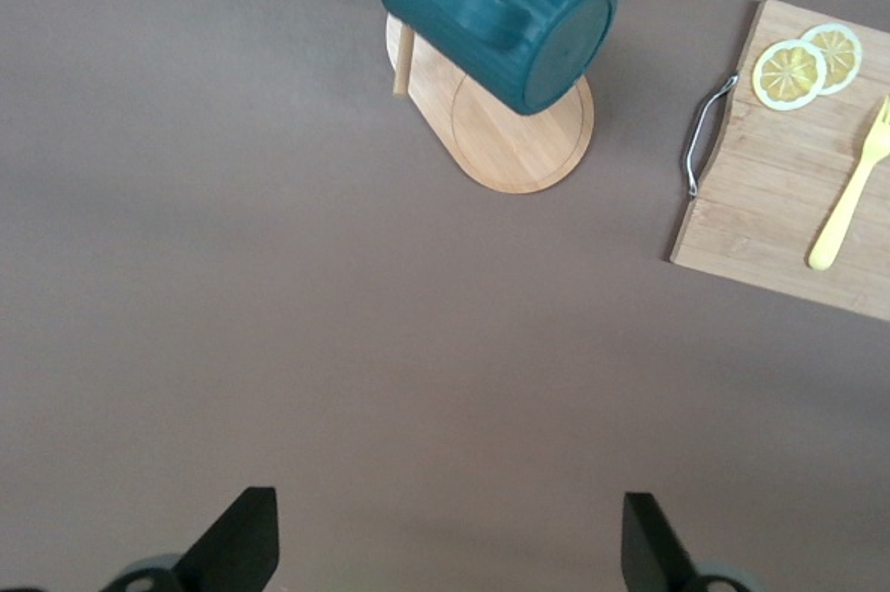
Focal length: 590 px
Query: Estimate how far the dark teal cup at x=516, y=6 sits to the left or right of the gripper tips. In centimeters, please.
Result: right: 2.2 cm
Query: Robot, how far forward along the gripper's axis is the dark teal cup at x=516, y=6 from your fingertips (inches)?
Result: 3.9 in
